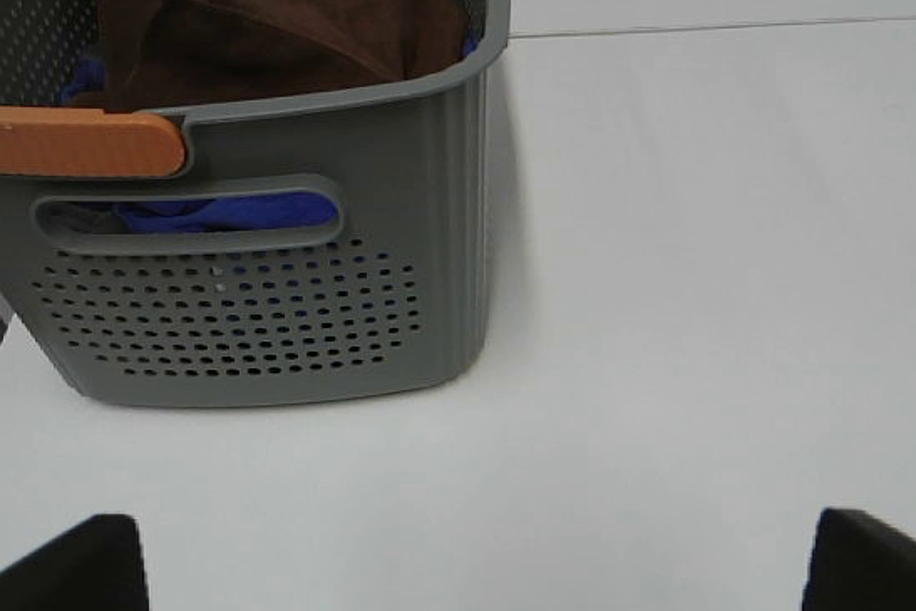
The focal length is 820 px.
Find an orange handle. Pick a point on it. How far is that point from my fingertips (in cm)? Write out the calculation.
Where the fingertips would meet: pixel (476, 570), depth ≈ 12.1 cm
Orange handle: pixel (64, 144), depth ≈ 29.5 cm
Forward = object depth - fingertip depth = 29.5 - 12.1 = 17.4 cm
Right of the fingertips ≈ -14.6 cm
Down from the fingertips ≈ -10.6 cm
Distance = sqrt(forward^2 + right^2 + down^2) = sqrt(17.4^2 + (-14.6)^2 + (-10.6)^2) = 25.1 cm
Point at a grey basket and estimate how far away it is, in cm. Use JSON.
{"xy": [262, 305], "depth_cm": 37.5}
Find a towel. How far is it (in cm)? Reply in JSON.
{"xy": [262, 47], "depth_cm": 46.0}
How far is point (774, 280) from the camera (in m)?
0.498
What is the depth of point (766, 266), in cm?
50.6
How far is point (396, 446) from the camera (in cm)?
42.9
